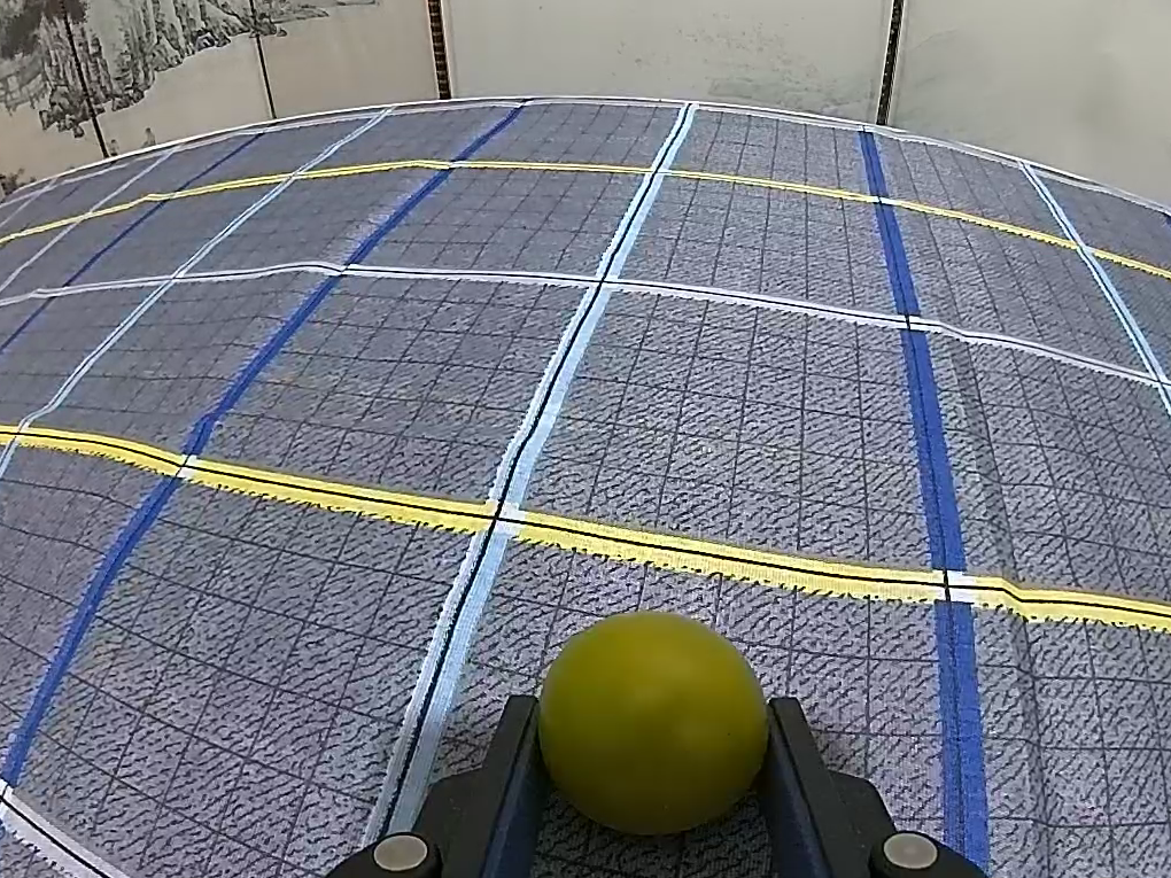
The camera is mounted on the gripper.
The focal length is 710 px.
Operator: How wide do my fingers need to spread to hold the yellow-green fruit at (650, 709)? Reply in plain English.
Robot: The true width of the yellow-green fruit at (650, 709) is 3.4 centimetres.
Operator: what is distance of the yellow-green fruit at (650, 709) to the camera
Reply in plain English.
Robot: The yellow-green fruit at (650, 709) is at a depth of 9.7 centimetres.
